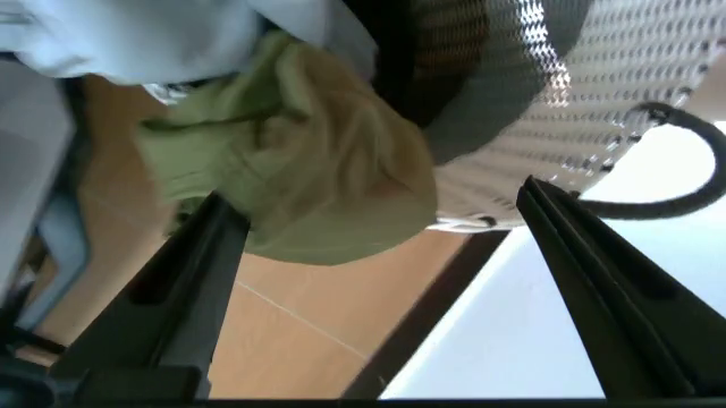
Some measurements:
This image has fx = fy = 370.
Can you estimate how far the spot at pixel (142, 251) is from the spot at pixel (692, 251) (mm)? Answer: 881mm
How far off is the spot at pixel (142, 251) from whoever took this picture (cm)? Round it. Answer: 59cm
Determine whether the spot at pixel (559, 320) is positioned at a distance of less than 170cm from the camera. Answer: Yep
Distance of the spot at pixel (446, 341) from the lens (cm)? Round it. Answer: 78cm
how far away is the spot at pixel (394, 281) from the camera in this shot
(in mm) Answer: 784mm
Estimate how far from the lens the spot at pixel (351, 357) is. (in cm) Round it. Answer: 81cm
